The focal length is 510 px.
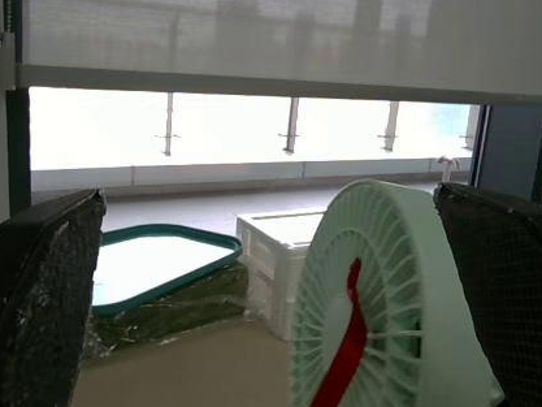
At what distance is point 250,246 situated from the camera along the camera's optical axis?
609mm

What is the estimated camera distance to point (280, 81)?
84.2 centimetres

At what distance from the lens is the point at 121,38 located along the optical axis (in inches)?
27.52

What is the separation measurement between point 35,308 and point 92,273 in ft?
0.088

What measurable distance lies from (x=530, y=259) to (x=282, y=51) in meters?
0.803

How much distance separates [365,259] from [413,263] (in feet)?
0.103

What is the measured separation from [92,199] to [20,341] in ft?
0.121

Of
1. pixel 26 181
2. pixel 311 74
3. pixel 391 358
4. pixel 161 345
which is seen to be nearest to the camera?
pixel 391 358

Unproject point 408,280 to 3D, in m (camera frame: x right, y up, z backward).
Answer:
(0.040, -0.022, -0.153)

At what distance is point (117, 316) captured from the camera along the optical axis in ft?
1.655

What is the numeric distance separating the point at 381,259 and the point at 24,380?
12.6 cm

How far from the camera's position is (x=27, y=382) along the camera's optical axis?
0.065 metres

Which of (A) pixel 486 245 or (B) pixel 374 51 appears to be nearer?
(A) pixel 486 245

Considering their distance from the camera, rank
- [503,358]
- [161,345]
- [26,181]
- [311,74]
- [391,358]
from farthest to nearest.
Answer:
[311,74]
[26,181]
[161,345]
[391,358]
[503,358]

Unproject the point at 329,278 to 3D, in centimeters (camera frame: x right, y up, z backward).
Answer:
(2.4, -3.1, -21.4)

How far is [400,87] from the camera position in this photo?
0.945 meters

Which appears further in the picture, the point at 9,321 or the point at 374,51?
the point at 374,51

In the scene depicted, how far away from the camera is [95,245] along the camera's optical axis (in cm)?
9.6

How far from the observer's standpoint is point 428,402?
0.138 m

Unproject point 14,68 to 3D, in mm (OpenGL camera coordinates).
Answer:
(-327, 173, -625)

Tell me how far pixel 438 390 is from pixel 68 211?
107 millimetres

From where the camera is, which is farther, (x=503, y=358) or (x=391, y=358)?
(x=391, y=358)

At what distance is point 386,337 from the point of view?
0.525 ft
